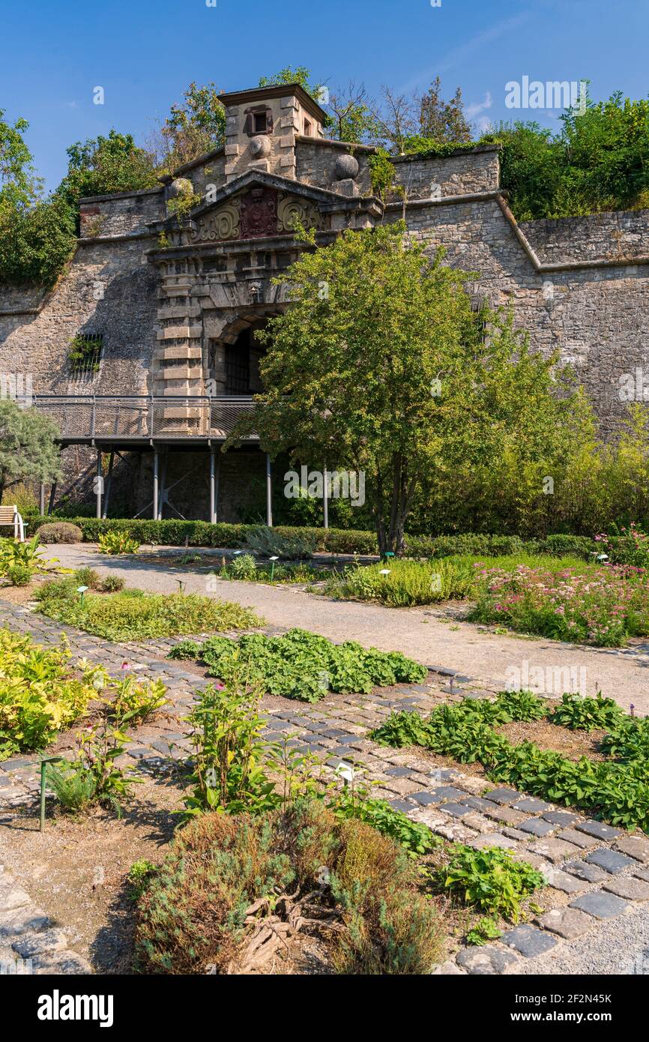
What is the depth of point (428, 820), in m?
4.238
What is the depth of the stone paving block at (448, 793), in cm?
457.4
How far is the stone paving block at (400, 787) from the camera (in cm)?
465.2
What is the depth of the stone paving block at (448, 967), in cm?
296.1
